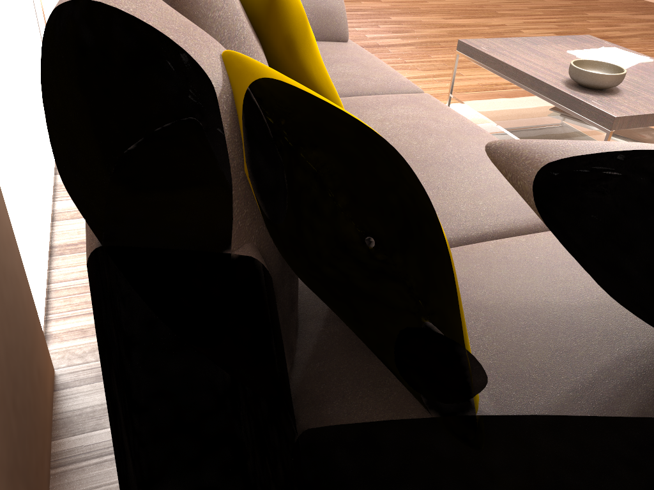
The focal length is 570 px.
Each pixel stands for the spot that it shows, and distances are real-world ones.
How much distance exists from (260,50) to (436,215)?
0.93 meters

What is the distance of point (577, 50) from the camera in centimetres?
284

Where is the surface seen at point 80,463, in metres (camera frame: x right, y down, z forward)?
(-0.61, 0.54, 1.40)

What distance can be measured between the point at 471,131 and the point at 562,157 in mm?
1028

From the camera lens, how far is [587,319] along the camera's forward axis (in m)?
1.05

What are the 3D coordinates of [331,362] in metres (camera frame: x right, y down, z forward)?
(0.01, 0.20, 0.97)

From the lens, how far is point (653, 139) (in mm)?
2660

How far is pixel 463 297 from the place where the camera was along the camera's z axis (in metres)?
1.11

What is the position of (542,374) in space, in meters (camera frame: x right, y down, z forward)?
(0.36, 0.21, 0.93)

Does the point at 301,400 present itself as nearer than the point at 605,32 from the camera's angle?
Yes

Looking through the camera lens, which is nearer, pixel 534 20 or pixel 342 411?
pixel 342 411

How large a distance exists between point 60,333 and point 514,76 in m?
2.13

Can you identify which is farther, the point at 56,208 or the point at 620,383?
the point at 56,208

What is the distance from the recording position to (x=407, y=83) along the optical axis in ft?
7.53

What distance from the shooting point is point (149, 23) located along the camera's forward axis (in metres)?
0.87

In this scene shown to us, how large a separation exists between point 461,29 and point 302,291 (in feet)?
17.2

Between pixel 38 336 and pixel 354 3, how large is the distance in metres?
5.86

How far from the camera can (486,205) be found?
4.76 feet

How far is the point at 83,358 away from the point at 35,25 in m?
1.97

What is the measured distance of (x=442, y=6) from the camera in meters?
6.60

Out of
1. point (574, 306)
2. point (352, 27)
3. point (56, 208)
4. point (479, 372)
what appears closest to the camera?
point (479, 372)

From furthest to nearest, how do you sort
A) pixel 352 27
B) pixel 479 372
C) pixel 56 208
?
pixel 352 27 > pixel 56 208 > pixel 479 372

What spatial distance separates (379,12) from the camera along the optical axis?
6.09 m
